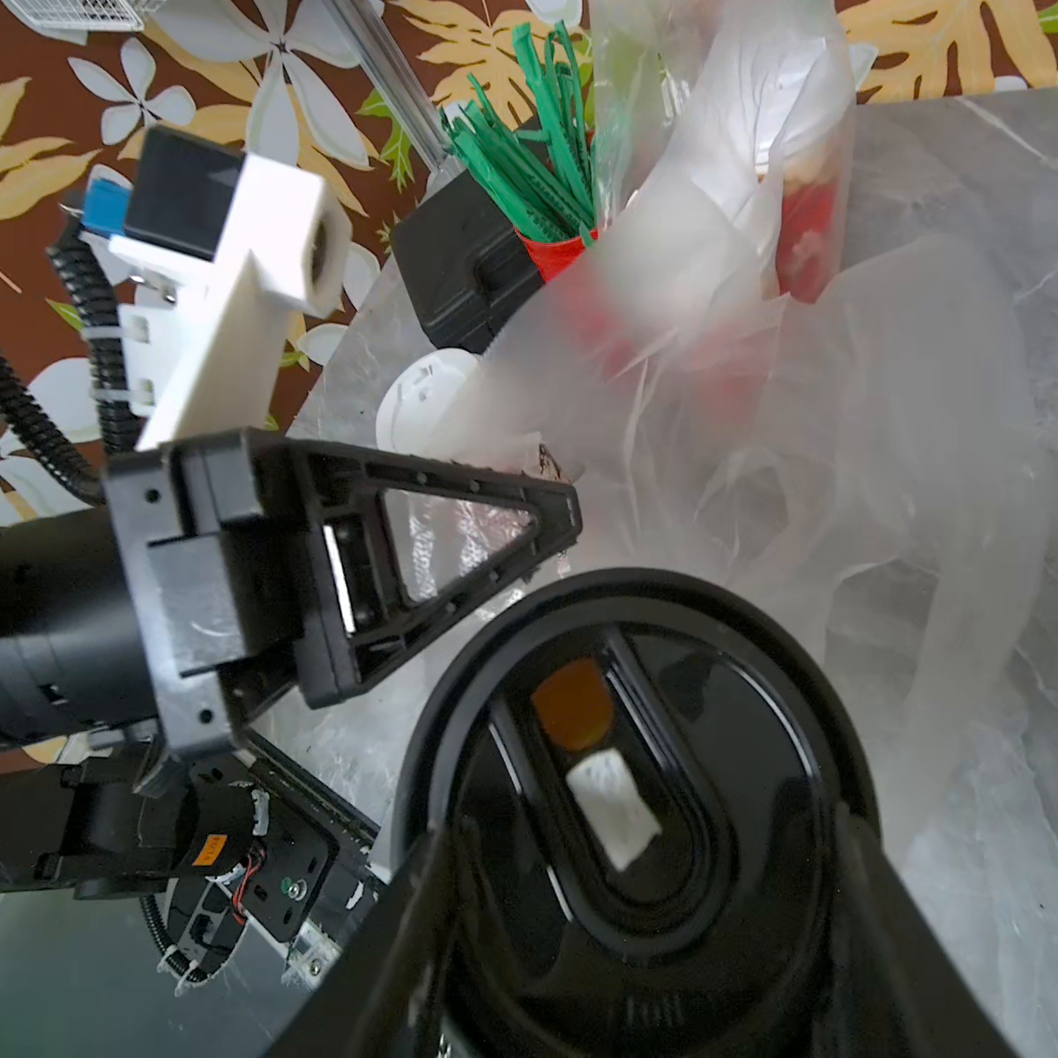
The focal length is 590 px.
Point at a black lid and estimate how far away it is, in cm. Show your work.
Location: (633, 692)
Opposite edges: (394, 811), (875, 811)
Span in the image = 875 − 394 = 481 px
Real span ≈ 7.8 cm
Depth = focal length × real span ÷ span in the image = 590 × 7.8 ÷ 481 = 9.6 cm
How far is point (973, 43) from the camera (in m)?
0.504
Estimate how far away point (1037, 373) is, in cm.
39.8
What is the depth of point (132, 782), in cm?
39.5
